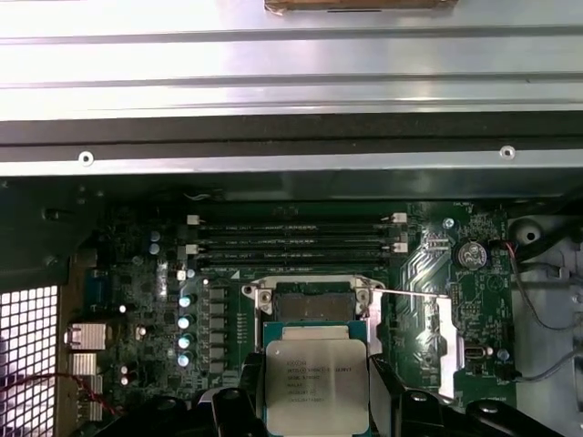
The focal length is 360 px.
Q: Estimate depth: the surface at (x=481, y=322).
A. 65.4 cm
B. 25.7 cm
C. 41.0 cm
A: B. 25.7 cm
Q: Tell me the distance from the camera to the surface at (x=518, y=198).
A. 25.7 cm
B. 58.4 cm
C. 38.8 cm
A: A. 25.7 cm
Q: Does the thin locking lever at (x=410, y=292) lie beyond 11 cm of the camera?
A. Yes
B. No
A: A. Yes
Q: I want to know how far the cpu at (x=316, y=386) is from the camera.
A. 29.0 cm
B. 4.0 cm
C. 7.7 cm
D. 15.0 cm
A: D. 15.0 cm
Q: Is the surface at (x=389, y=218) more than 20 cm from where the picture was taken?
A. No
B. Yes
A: B. Yes
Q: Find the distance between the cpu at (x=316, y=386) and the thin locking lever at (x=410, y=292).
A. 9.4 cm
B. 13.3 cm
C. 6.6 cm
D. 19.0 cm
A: B. 13.3 cm
